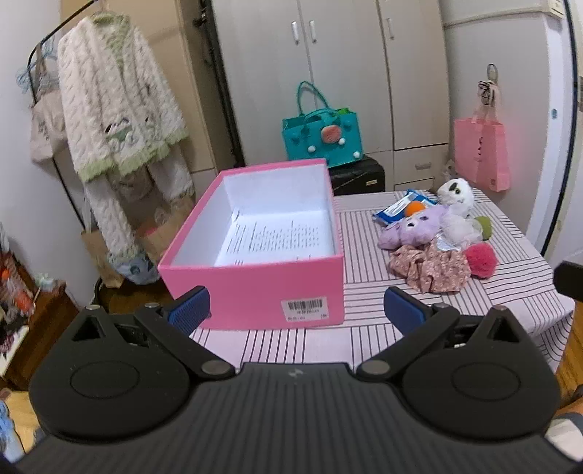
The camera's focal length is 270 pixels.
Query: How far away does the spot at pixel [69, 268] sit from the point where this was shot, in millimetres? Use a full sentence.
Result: The distance between the lens and the spot at pixel [69, 268] is 1014 millimetres.
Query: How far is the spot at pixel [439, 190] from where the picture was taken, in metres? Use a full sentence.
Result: The z-distance from the camera to the spot at pixel [439, 190] is 0.446 metres.
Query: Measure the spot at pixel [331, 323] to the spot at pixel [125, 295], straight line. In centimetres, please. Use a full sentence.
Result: The spot at pixel [331, 323] and the spot at pixel [125, 295] sit about 148.0 centimetres from each other.
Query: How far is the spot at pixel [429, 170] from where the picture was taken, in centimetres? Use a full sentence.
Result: Relative to the camera, the spot at pixel [429, 170] sits at a depth of 126.8 centimetres.
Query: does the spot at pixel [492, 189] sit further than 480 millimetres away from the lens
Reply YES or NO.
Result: YES.
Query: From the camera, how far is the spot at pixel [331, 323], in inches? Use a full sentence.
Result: The spot at pixel [331, 323] appears at a camera distance of 11.7 inches.
